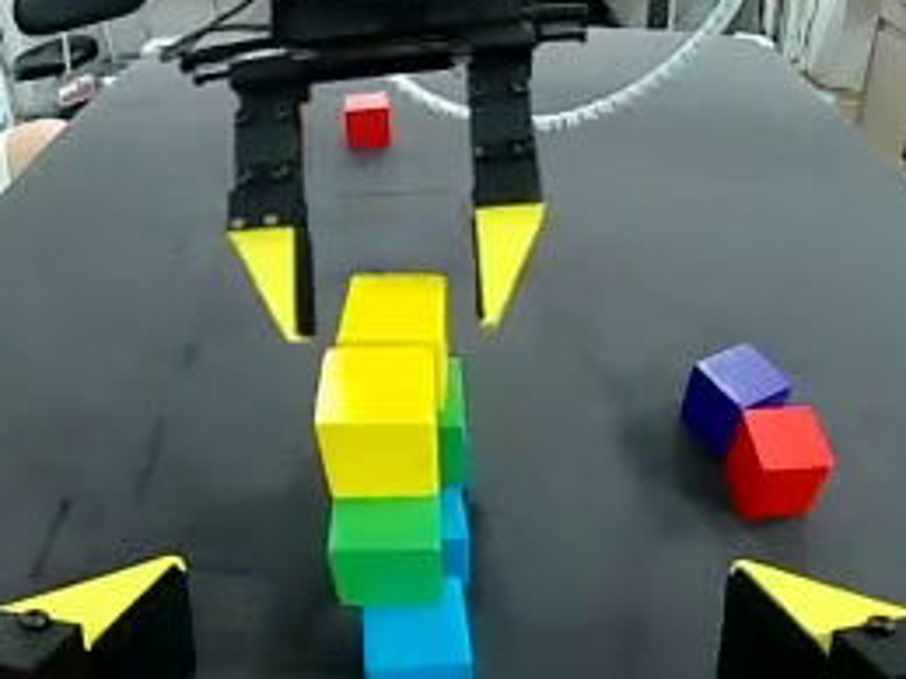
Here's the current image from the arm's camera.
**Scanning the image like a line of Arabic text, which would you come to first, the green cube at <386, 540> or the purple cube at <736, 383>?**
The purple cube

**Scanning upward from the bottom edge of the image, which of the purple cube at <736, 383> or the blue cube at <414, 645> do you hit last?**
The purple cube

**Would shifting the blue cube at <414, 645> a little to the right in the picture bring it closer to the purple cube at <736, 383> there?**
Yes

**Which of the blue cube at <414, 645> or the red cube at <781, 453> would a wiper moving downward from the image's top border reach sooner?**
The red cube

